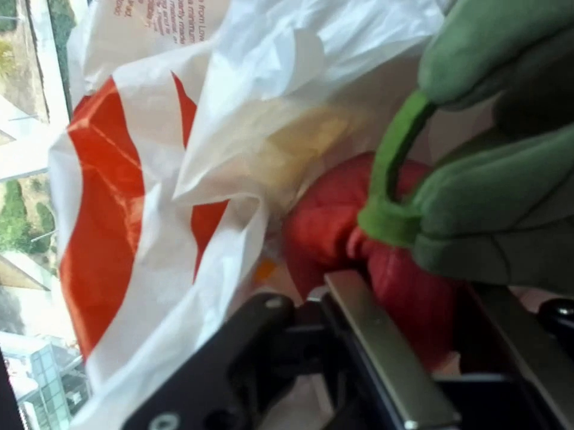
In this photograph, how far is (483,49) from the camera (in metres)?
0.094

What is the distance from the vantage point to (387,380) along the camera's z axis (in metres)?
0.081

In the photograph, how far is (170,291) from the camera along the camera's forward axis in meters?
0.154

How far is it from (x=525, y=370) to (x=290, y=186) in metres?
0.087

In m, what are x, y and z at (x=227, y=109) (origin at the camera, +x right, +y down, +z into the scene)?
(-0.018, -0.033, 0.140)

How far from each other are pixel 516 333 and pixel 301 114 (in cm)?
8.6

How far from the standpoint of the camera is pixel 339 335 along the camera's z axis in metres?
0.100

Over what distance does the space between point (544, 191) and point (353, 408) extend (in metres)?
0.063

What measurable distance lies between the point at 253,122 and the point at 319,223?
0.126ft

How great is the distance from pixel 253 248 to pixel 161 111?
6.7 cm

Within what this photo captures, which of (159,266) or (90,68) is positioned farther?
(90,68)

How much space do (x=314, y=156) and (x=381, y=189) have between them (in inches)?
1.53

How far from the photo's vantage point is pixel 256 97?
136 millimetres

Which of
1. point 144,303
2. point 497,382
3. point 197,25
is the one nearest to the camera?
point 497,382

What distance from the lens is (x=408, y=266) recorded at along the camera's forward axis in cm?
11.5

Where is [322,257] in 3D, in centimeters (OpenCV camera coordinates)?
(1.1, 1.3, 13.2)

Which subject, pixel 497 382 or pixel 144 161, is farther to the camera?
pixel 144 161

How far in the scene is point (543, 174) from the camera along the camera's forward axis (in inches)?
3.69

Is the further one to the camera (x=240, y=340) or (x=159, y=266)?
(x=159, y=266)

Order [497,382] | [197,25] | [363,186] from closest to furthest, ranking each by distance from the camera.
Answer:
[497,382] → [363,186] → [197,25]

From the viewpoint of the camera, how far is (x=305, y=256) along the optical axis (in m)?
0.137

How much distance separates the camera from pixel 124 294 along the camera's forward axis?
0.156m

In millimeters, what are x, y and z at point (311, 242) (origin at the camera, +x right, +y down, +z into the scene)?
(8, 8, 133)
